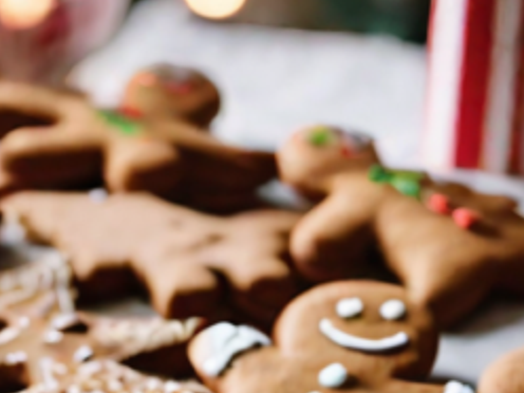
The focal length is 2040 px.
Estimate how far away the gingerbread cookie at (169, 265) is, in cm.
63.7
